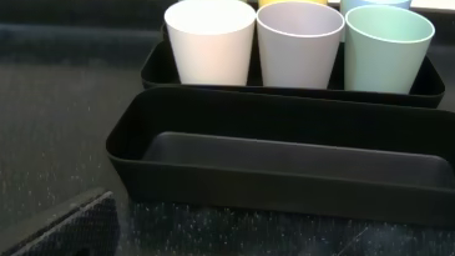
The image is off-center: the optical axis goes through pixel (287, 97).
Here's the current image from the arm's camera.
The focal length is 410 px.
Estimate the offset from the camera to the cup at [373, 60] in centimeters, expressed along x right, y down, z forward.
6.9, -3.0, 32.5

